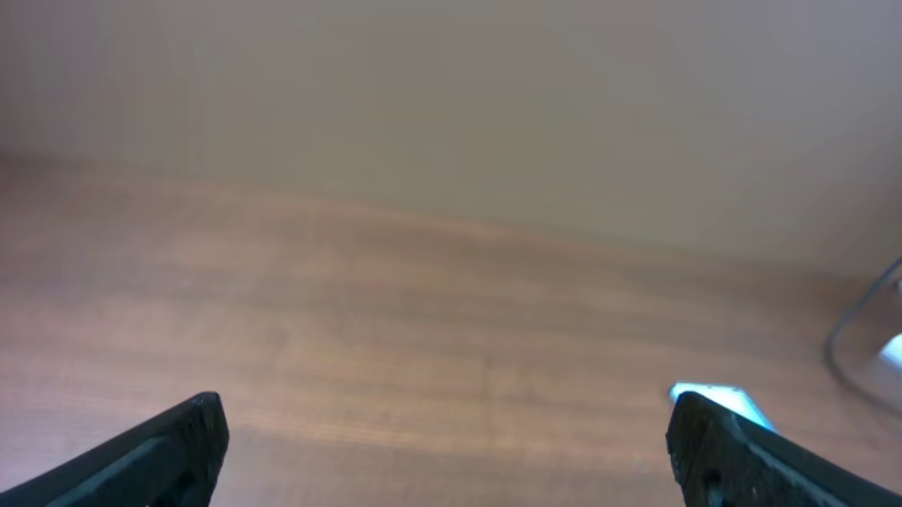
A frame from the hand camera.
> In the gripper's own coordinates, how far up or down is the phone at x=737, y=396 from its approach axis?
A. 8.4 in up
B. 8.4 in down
B
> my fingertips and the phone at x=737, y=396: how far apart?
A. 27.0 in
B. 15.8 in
B
